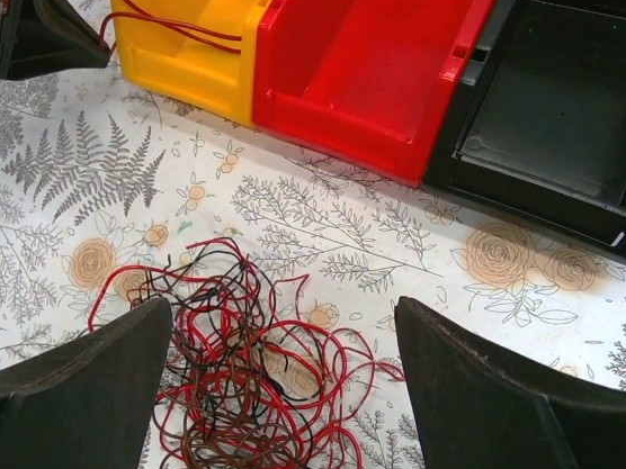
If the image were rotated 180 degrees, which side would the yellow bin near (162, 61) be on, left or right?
right
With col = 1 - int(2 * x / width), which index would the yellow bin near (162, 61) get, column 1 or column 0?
column 1
